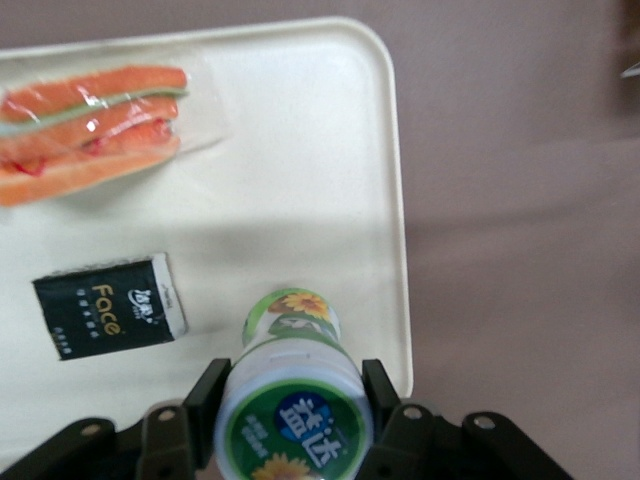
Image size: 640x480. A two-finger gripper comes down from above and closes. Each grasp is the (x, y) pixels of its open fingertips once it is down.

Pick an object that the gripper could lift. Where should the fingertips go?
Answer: [[104, 244], [136, 352]]

